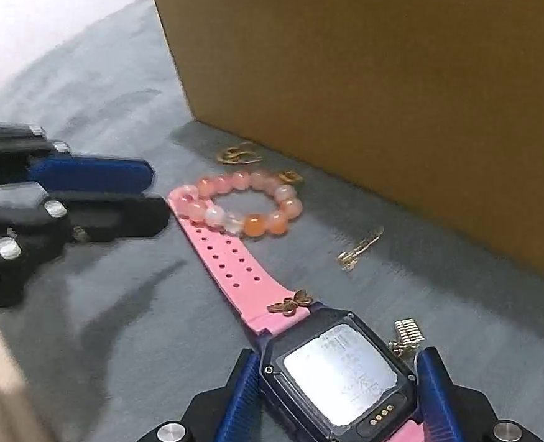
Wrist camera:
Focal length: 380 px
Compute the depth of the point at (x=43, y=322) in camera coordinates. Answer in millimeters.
I'd estimate 168 mm.
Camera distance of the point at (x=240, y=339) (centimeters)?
The camera is 13.6 cm from the point at (x=240, y=339).
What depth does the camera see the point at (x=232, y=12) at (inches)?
Maybe 5.8 in.
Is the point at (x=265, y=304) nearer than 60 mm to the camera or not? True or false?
False.
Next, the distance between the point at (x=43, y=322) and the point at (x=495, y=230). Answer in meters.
I get 0.214 m.
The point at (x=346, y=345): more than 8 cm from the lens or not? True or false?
True.
